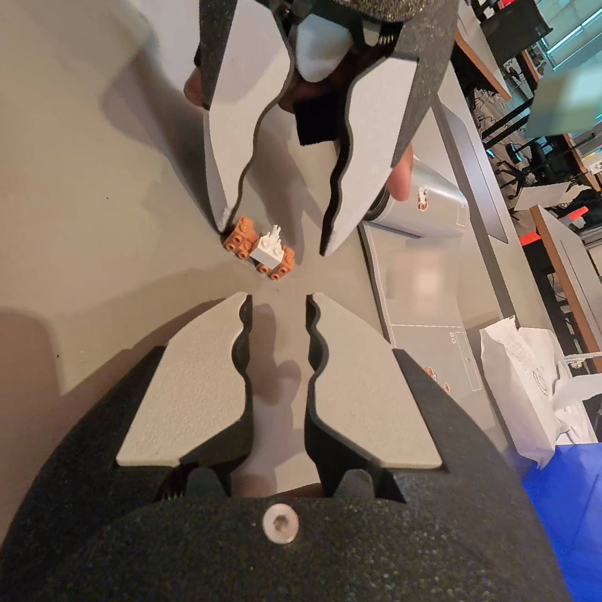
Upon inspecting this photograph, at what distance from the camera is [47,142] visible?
0.419 feet

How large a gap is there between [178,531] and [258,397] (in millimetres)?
104

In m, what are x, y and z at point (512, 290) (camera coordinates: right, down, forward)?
(0.296, -0.011, 0.449)

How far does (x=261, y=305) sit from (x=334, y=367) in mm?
90

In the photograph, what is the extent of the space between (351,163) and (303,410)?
0.130 m

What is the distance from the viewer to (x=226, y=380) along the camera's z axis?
79 millimetres

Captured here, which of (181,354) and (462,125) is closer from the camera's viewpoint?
(181,354)

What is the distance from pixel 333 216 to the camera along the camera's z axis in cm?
16.4

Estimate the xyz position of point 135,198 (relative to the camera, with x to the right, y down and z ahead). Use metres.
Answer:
(-0.083, -0.050, 0.145)

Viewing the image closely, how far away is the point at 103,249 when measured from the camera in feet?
0.416

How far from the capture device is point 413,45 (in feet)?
0.442

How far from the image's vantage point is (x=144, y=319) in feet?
0.416

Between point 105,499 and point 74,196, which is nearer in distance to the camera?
point 105,499

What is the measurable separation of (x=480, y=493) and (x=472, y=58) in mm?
2584

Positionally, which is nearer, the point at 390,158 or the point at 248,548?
the point at 248,548

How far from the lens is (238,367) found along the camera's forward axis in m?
0.097

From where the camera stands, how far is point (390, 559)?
0.146ft

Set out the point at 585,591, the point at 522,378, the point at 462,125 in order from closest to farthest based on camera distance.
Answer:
the point at 585,591, the point at 522,378, the point at 462,125

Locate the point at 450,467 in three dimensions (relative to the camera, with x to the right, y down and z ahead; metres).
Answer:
(0.031, 0.035, 0.063)

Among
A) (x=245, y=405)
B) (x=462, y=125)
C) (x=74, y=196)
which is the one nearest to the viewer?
(x=245, y=405)

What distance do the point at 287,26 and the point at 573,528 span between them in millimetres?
331

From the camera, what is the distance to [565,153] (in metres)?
3.665

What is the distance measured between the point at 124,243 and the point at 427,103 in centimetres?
15.2
